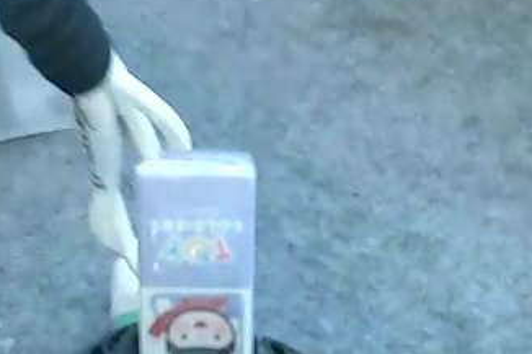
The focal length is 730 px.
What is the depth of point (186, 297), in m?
0.110
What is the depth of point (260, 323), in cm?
25.1
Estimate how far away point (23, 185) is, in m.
0.297
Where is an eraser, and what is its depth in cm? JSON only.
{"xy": [195, 284], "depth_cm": 10.9}
